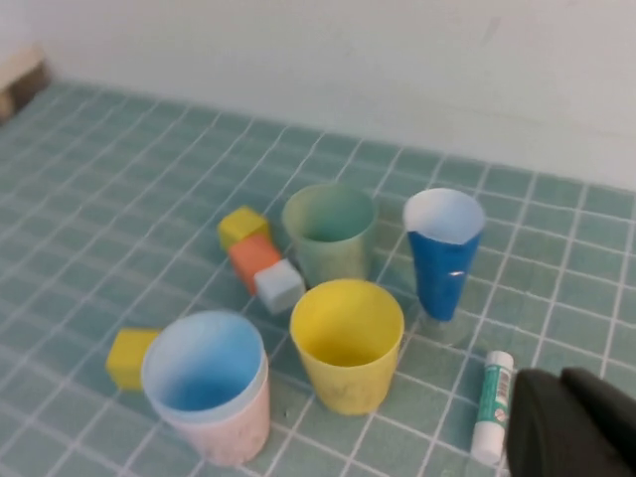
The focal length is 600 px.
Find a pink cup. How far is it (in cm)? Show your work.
Location: (237, 429)
Opposite edges: (205, 311), (205, 457)
Apparent size = 457 − 311 = 146 px
Physical size ≈ 10.2 cm
Depth = focal length × physical size ÷ apparent size = 600 × 10.2 ÷ 146 = 41.9 cm
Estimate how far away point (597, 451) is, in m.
0.083
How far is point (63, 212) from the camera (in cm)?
67.0
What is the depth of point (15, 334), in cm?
55.1
